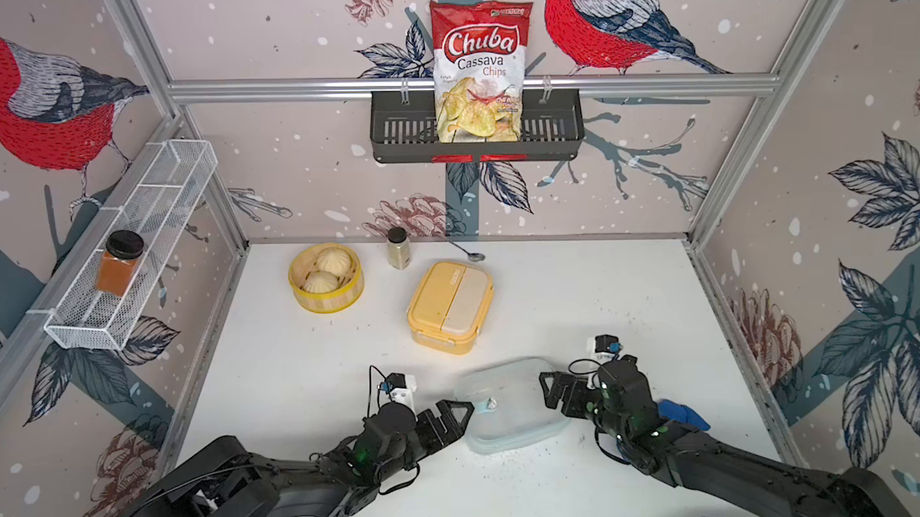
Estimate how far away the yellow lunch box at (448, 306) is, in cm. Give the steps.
Actual span ≈ 16.4 cm
Edges: (411, 294), (485, 318)
Span in the image = √((485 - 411)² + (318 - 294)²) = 78 px
Focal length ≈ 480 px
Distance from the camera = focal length · actual span / span in the image = 480 · 16.4 / 78 = 100.9 cm
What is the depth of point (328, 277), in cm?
109.3
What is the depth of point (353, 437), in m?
0.70
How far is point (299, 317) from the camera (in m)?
1.10
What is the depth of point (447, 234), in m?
1.28
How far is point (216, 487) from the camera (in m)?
0.49
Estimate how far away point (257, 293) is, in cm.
113.2
